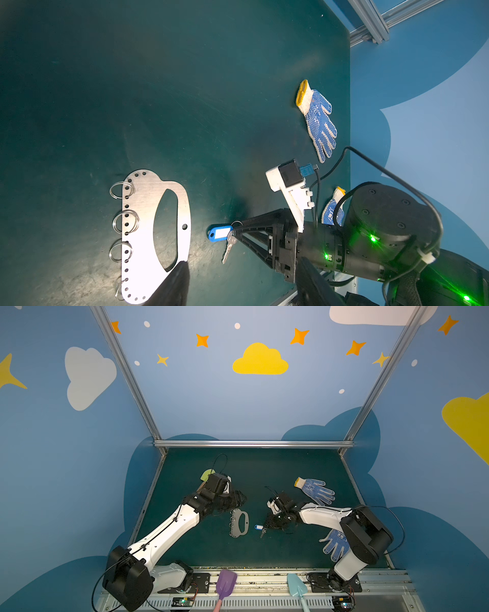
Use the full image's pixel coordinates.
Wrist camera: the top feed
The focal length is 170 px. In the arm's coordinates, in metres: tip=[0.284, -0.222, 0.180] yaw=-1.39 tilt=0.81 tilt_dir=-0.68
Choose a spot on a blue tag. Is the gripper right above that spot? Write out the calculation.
Blue tag: at (220, 233)
Where the gripper would land: (158, 215)
Error right in the picture ≈ 0.091 m
Error up in the picture ≈ -0.039 m
Picture right, in the arm's axes = (cos(yaw), sin(yaw)) = (cos(-1.39), sin(-1.39)) = (0.180, -0.984)
Picture up, in the arm's axes = (-sin(yaw), cos(yaw)) = (0.984, 0.180)
Move = error right × picture right + error up × picture up = 0.091 × (0.180, -0.984) + (-0.039) × (0.984, 0.180) = (-0.022, -0.097) m
Goal = tip + move = (0.284, -0.222) + (-0.022, -0.097) = (0.262, -0.319) m
Length of the move = √((-0.022)² + (-0.097)²) = 0.099 m
Lined up (within 0.02 m)? 0.099 ≥ 0.02, so no
